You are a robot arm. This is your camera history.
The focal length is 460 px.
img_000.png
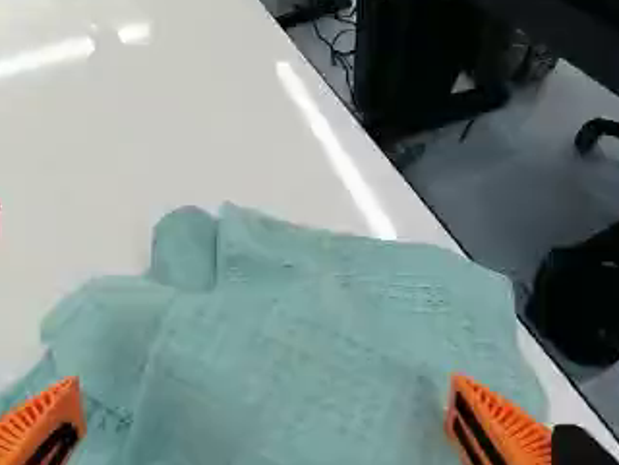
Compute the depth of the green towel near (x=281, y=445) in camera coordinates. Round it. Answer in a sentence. Relative to the camera, the green towel near (x=281, y=445) sits at a depth of 16 cm.
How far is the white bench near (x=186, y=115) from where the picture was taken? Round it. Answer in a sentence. The white bench near (x=186, y=115) has a depth from the camera of 36 cm.
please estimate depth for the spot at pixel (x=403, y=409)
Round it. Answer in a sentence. Seen from the camera, the spot at pixel (x=403, y=409) lies at a depth of 17 cm.
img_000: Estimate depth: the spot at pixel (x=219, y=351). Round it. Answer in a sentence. Judging by eye, the spot at pixel (x=219, y=351) is 17 cm from the camera.
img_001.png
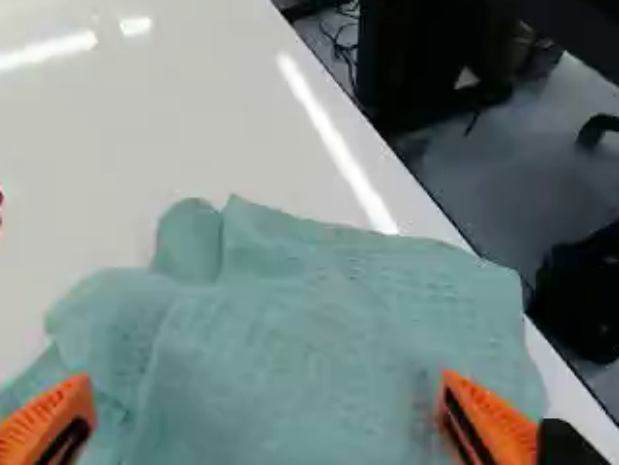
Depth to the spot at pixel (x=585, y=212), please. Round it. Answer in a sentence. The spot at pixel (x=585, y=212) is at a depth of 132 cm.
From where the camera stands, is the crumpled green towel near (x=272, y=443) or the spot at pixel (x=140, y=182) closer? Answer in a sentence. Between the crumpled green towel near (x=272, y=443) and the spot at pixel (x=140, y=182), the lens is nearest to the crumpled green towel near (x=272, y=443).
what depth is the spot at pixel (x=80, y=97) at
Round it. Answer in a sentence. The range from the camera to the spot at pixel (x=80, y=97) is 37 cm.
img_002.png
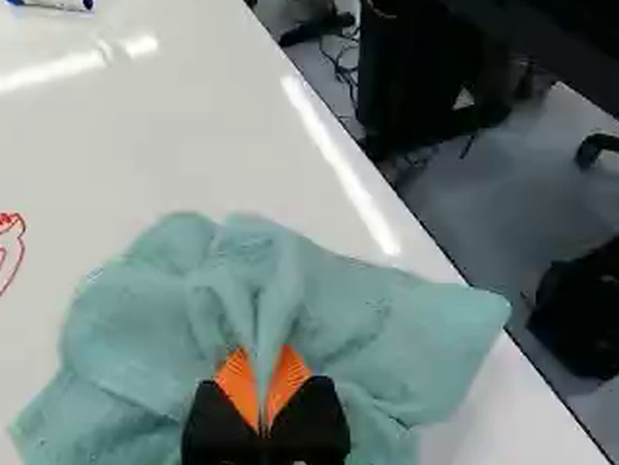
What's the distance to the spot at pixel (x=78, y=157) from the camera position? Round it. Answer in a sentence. The spot at pixel (x=78, y=157) lies at roughly 37 cm from the camera.
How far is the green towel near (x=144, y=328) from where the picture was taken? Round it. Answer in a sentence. The distance from the camera to the green towel near (x=144, y=328) is 19 cm.
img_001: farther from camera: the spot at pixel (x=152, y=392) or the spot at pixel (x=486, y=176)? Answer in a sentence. Checking the spot at pixel (x=152, y=392) against the spot at pixel (x=486, y=176), the farther from the camera turns out to be the spot at pixel (x=486, y=176).
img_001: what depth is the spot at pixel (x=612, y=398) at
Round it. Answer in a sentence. Along the camera's viewing axis, the spot at pixel (x=612, y=398) is 100 cm out.
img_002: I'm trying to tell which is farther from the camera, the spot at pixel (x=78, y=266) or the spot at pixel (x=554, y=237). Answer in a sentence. Of the spot at pixel (x=78, y=266) and the spot at pixel (x=554, y=237), the more distant from the viewpoint is the spot at pixel (x=554, y=237).
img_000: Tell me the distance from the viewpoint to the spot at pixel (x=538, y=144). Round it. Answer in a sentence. The estimated depth of the spot at pixel (x=538, y=144) from the camera is 150 cm.
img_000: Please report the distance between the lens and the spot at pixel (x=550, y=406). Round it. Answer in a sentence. The distance between the lens and the spot at pixel (x=550, y=406) is 21 cm.
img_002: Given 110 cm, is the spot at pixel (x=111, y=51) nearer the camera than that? yes
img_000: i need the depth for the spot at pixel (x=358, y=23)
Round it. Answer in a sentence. From where the picture was taken, the spot at pixel (x=358, y=23) is about 142 cm away.
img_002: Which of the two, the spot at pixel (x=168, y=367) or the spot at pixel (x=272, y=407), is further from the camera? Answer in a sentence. Seen from the camera, of the spot at pixel (x=168, y=367) and the spot at pixel (x=272, y=407) the further one is the spot at pixel (x=168, y=367).
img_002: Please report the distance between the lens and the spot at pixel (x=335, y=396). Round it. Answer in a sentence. Measured from the camera, the spot at pixel (x=335, y=396) is 15 cm away.
